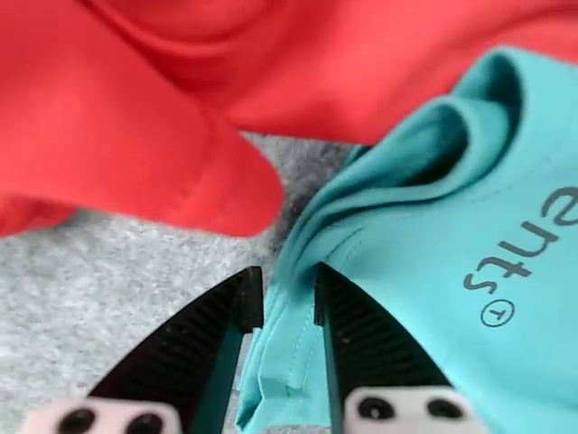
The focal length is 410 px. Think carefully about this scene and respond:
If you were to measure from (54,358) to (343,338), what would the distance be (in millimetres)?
120

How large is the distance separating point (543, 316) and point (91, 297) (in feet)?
0.489

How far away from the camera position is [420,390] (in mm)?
80

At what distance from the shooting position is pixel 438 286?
12.9 cm

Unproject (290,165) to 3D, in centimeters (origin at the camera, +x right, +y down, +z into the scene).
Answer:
(0.3, -1.3, 11.6)

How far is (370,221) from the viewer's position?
0.118 meters

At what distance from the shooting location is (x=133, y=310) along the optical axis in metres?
0.144

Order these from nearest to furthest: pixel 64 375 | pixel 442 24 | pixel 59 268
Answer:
pixel 442 24 → pixel 59 268 → pixel 64 375

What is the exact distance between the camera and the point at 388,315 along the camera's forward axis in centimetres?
10.4

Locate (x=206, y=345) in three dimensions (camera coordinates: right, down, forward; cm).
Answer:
(-1.7, 3.0, 9.4)

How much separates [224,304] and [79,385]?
96 mm

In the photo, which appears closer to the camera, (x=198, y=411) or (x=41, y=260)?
(x=198, y=411)

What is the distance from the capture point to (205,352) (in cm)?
9.3

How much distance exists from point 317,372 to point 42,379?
0.109 m

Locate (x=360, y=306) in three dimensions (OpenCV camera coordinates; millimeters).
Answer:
(21, 24, 108)

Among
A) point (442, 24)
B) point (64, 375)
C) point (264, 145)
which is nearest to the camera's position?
point (442, 24)

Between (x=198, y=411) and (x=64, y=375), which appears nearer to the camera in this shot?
(x=198, y=411)

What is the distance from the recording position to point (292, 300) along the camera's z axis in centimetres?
13.0

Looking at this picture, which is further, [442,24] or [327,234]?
[327,234]

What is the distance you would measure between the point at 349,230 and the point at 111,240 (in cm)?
7.4

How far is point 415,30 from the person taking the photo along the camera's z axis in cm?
7.4

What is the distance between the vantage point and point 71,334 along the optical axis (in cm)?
15.0
